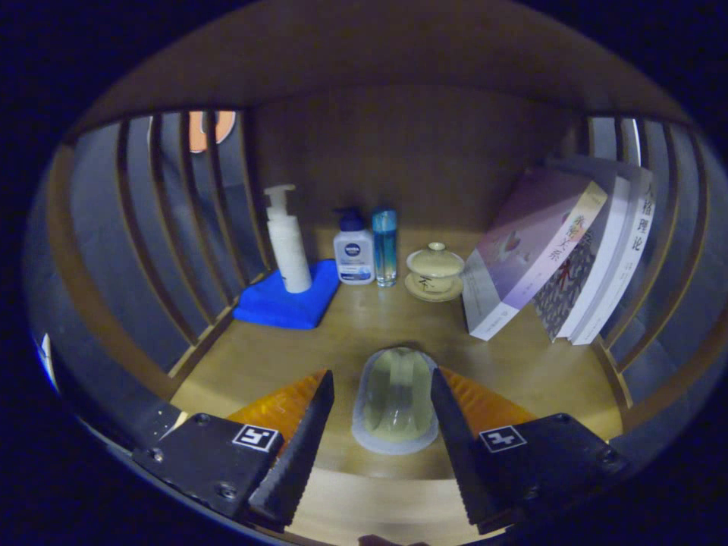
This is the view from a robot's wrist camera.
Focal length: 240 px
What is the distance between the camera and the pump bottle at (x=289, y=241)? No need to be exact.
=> 0.33 metres
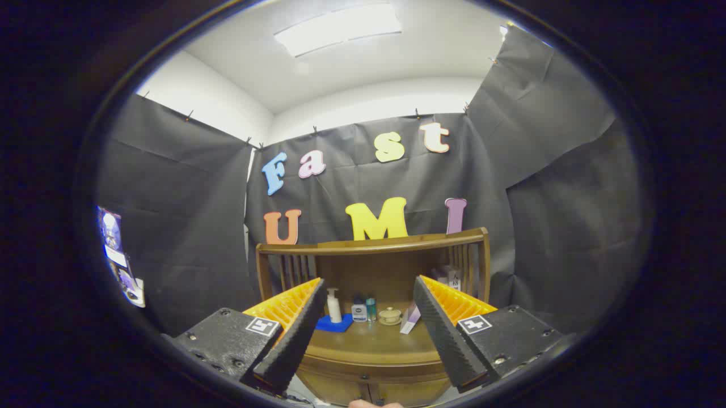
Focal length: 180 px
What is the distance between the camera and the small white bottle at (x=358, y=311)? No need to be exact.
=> 0.58 metres
